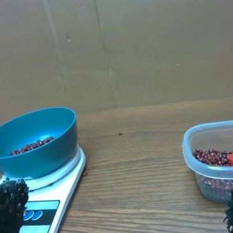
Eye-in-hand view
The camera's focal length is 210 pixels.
[request] tcp to the bowl at (30, 143) along the approach axis, how far
Answer in a sentence.
[reply] The forward offset of the bowl at (30, 143) from the gripper's fingertips along the tool axis is 30.1 cm.
[request] Side of the bowl at (30, 143) with respect to the end effector: left or right? Answer in a sentence.
[reply] From the hand's current position, the bowl at (30, 143) is to the left.
